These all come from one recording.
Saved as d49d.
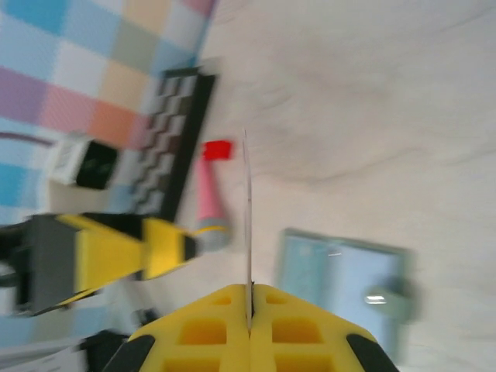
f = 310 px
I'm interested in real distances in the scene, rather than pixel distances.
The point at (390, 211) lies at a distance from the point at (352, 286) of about 8.5 cm.
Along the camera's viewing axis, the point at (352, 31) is 37.5 cm out.
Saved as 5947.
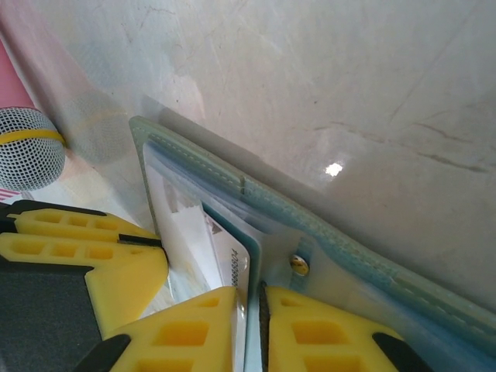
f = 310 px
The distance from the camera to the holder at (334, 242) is 7.1 cm.
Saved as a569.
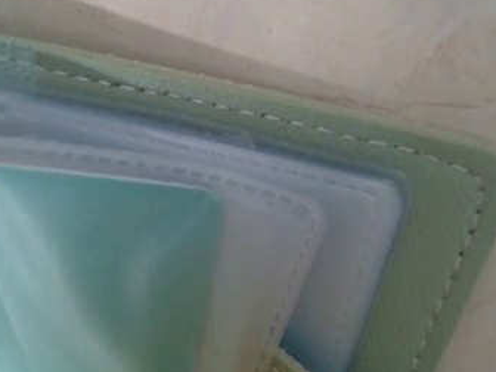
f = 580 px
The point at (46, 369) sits 8.8 cm from the camera.
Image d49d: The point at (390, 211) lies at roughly 30.4 cm from the camera.
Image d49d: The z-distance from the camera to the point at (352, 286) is 31.0 cm.
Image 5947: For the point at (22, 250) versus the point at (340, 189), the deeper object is the point at (22, 250).
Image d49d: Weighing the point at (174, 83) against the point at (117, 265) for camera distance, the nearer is the point at (117, 265).
